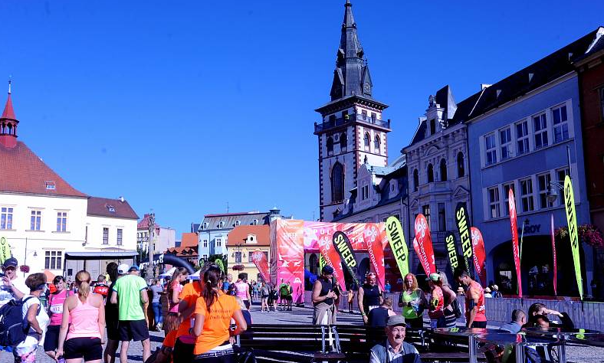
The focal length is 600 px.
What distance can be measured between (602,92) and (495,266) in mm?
11642

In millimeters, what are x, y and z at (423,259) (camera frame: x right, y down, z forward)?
(4872, 3150, 23971)

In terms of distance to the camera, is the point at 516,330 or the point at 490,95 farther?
the point at 490,95

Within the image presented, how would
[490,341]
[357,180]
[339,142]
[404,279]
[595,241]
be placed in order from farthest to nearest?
[339,142]
[357,180]
[595,241]
[404,279]
[490,341]

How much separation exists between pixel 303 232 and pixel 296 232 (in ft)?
1.80

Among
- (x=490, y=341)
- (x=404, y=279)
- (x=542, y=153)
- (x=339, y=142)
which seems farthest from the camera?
(x=339, y=142)

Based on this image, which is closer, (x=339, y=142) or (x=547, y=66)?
(x=547, y=66)

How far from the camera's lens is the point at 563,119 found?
28.2 meters

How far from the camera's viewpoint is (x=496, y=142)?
33436 mm

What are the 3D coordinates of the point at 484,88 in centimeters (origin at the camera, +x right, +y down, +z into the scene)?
(1172, -597, 3831)

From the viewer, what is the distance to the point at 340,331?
33.1 feet

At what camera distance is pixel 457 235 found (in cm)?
3725

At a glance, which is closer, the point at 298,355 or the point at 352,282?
the point at 298,355

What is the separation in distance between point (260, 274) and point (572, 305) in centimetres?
2620

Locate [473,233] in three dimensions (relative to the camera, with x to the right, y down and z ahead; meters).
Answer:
(6.93, 2.12, 24.19)

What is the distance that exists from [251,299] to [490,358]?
50.8 m

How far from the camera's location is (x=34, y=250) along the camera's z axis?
60506mm

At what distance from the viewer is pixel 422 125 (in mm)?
44403

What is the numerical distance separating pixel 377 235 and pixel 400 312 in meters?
12.8

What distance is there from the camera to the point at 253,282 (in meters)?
78.4

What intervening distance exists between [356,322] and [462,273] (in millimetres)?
12570

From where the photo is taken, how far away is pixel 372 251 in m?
30.9

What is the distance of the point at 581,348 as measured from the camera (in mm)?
14409
